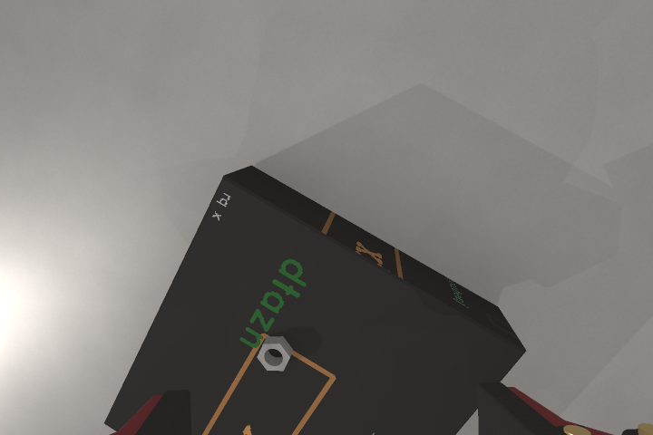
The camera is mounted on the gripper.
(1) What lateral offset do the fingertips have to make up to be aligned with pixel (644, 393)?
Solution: 4.6 inches right
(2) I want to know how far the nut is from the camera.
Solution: 5.5 inches
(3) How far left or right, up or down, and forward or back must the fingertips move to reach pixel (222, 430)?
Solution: 1.4 inches left, 0.9 inches down and 1.5 inches forward
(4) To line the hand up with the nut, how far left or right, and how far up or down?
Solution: 0.7 inches left and 0.3 inches up
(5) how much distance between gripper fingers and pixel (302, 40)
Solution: 4.8 inches
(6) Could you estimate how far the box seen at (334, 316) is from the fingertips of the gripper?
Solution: 1.2 inches
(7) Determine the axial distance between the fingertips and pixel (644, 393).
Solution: 1.5 inches
